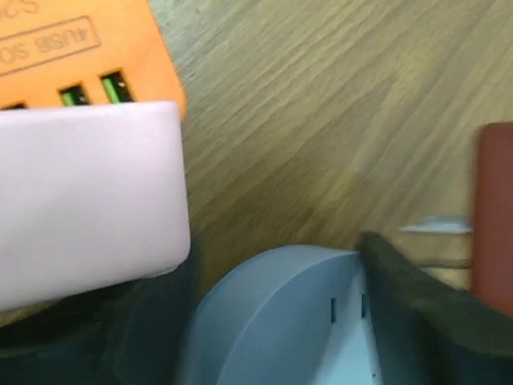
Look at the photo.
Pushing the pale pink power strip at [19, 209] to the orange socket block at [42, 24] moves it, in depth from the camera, farther
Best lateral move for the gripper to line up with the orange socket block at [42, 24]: left.
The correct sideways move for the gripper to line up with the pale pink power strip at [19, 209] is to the left.
